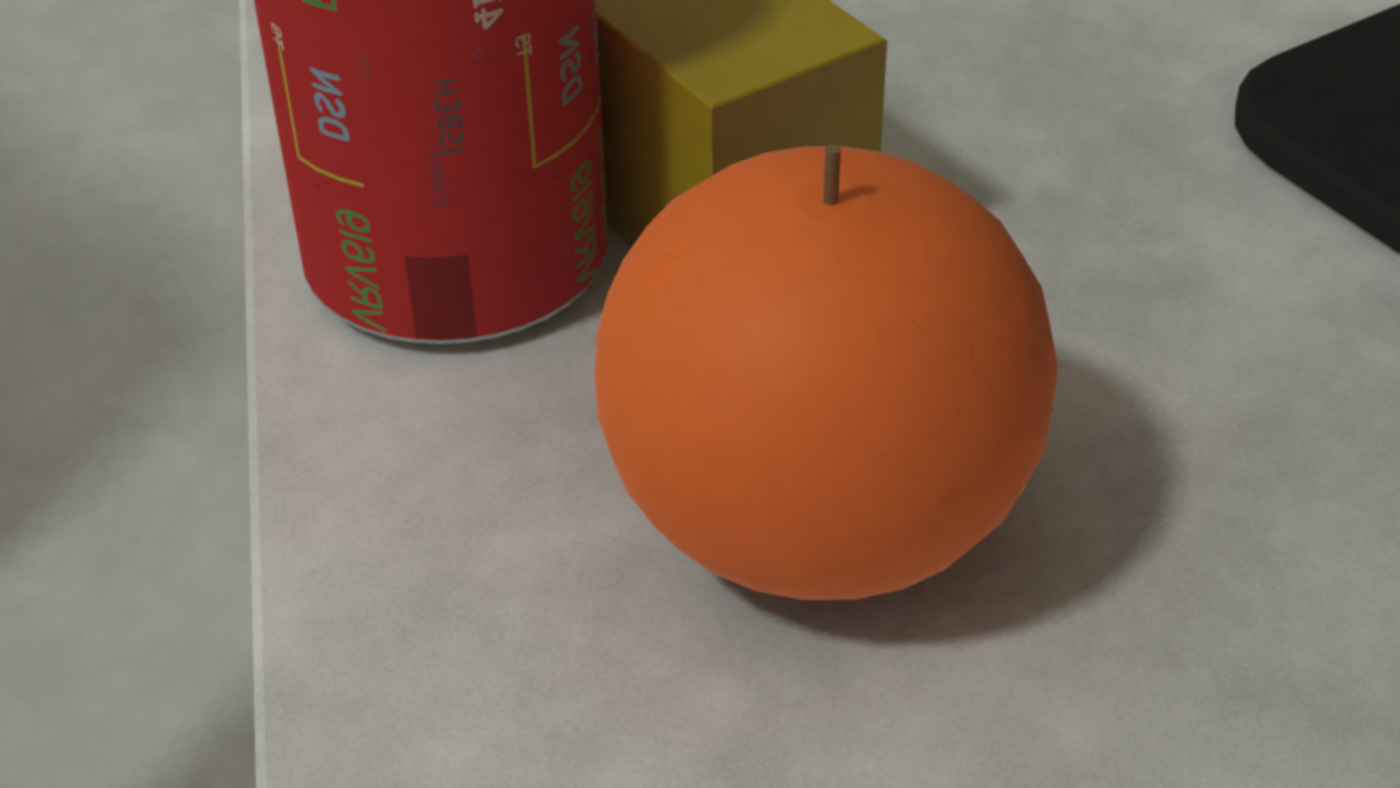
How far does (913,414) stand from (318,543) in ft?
0.402

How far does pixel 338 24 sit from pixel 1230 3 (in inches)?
10.02

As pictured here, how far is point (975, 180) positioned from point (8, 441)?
99.6 cm

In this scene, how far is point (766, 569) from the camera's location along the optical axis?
327 mm

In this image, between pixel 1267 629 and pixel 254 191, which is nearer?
pixel 1267 629

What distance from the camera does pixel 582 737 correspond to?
1.096 ft

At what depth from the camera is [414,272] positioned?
393 millimetres

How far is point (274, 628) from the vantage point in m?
0.353

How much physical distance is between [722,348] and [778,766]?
72mm

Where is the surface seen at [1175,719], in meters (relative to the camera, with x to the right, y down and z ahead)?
(0.081, 0.055, 0.335)

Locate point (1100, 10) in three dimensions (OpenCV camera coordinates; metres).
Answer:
(0.103, -0.098, 0.507)

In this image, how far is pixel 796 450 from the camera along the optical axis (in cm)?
30.9

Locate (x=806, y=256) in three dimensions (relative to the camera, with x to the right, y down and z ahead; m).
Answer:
(0.017, -0.022, 0.314)

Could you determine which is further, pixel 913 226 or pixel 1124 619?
pixel 1124 619

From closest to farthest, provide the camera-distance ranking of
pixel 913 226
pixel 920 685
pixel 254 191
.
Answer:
1. pixel 913 226
2. pixel 920 685
3. pixel 254 191

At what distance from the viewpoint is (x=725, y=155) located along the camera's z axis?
15.28 inches

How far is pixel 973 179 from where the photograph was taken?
0.453m

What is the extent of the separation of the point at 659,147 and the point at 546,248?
0.031 meters

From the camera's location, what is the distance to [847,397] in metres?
0.307

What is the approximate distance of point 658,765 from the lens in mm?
329

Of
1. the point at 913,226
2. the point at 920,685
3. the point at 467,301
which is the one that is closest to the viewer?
the point at 913,226

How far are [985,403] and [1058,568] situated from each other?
5.9 cm
